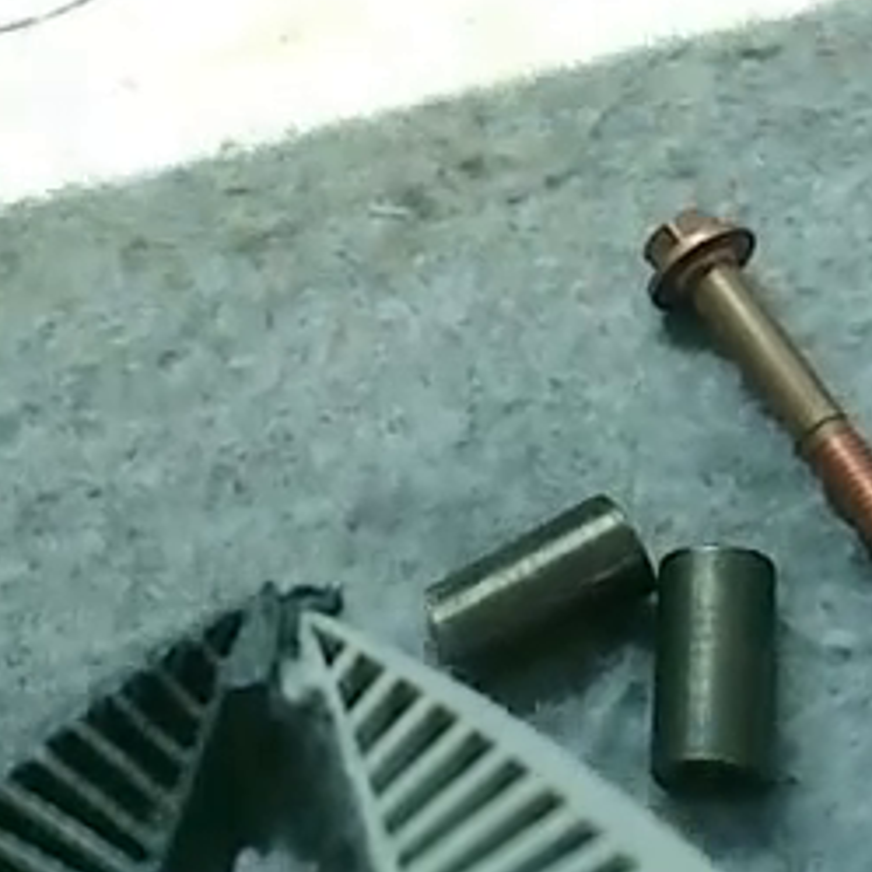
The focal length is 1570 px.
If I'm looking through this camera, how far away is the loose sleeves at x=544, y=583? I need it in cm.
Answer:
~24.2 centimetres
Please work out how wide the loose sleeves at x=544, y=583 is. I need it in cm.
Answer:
~1.7 centimetres
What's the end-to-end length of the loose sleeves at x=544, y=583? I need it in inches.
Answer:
~1.4 inches
